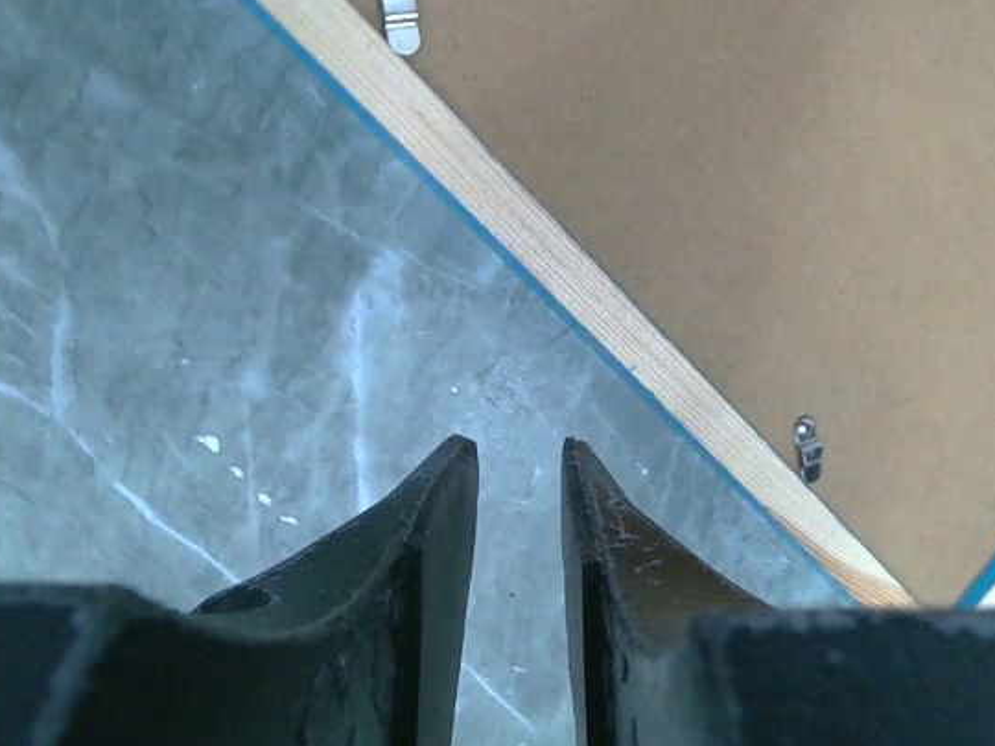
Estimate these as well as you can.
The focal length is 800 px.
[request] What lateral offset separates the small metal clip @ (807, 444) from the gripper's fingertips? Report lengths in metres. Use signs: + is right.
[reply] 0.089
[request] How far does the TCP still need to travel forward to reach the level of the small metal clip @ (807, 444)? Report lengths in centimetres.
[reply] 6.0
